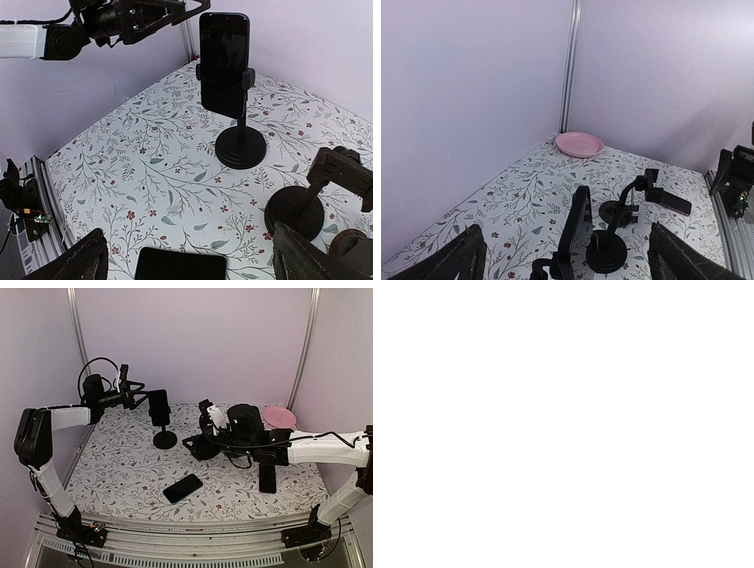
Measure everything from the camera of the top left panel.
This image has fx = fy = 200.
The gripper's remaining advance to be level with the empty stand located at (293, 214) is 14.0 cm.
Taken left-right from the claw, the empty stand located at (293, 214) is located 17.8 cm to the right.
